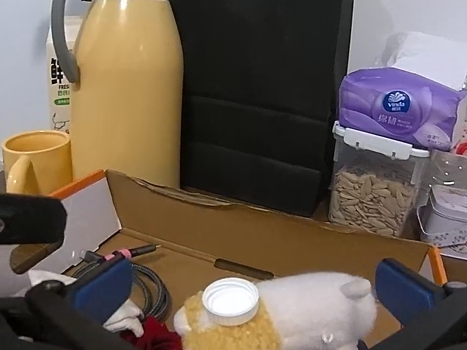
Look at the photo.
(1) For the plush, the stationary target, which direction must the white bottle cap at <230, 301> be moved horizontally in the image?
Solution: right
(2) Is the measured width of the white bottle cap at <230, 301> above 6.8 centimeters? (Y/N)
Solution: N
